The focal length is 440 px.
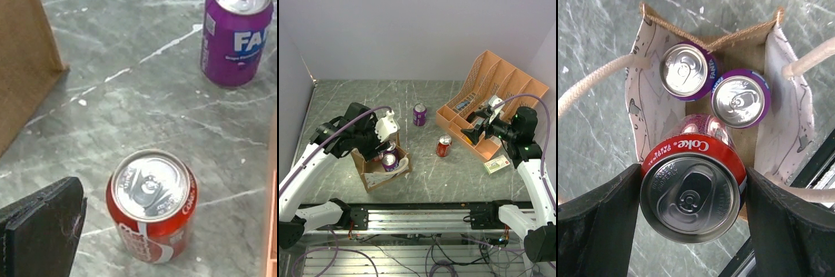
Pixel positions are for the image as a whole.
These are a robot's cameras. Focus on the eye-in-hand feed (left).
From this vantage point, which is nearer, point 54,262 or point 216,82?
point 54,262

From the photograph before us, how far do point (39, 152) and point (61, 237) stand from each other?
1.080 feet

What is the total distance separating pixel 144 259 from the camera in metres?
0.38

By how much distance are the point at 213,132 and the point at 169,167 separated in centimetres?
14.8

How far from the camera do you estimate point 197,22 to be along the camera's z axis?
0.52 m

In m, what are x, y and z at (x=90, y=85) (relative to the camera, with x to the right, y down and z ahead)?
(-0.049, -0.057, 0.487)

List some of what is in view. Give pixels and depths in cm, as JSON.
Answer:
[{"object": "red can", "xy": [151, 203], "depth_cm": 30.2}]

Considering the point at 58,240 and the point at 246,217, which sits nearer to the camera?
the point at 58,240

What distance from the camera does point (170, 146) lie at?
0.45 meters

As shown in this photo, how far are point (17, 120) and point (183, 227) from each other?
0.722ft

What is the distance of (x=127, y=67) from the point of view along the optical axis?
1.626 feet

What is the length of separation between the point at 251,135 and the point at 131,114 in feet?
0.42

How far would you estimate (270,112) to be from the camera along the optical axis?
18.02 inches

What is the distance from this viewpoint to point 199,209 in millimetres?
415

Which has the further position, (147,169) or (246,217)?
(246,217)

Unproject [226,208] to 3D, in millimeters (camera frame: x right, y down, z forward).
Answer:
(84, 67, 414)

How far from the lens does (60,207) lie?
5.21 inches

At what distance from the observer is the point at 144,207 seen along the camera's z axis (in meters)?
0.30
